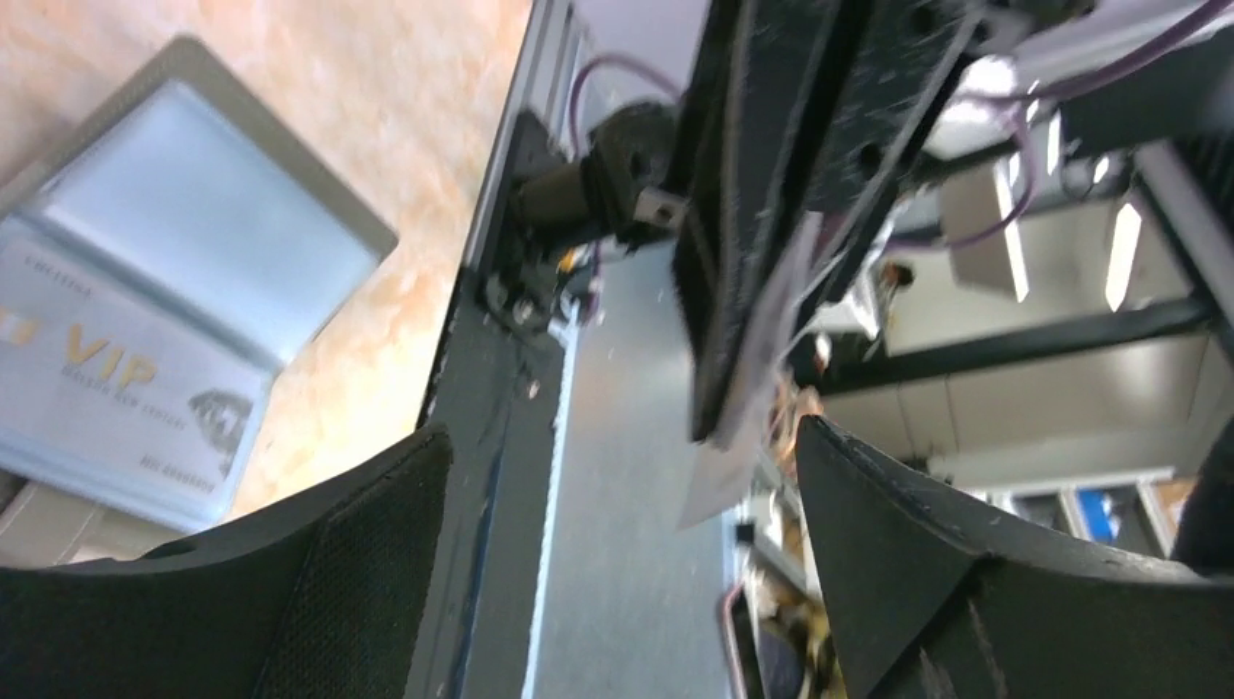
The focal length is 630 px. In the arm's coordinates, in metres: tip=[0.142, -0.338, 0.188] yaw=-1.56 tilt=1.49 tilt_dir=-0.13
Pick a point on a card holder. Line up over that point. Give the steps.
Card holder: pixel (220, 239)
Where the gripper would land: (195, 527)
Offset right in the image ≈ -0.043 m (measured parallel to the ground, though from here the point appears right of the landing spot)
Offset up in the image ≈ 0.087 m
Image right, in the arm's axes = (cos(yaw), sin(yaw)) = (cos(-1.56), sin(-1.56)) = (0.011, -1.000)
Image up, in the arm's axes = (-sin(yaw), cos(yaw)) = (1.000, 0.011)
Move = offset right × image right + offset up × image up = -0.043 × (0.011, -1.000) + 0.087 × (1.000, 0.011) = (0.087, 0.044) m
Target = tip + move = (0.142, -0.338) + (0.087, 0.044) = (0.229, -0.294) m
Length of the move = √(0.087² + 0.044²) = 0.097 m
Lined up to begin with (within 0.02 m)? 0.097 ≥ 0.02, so no
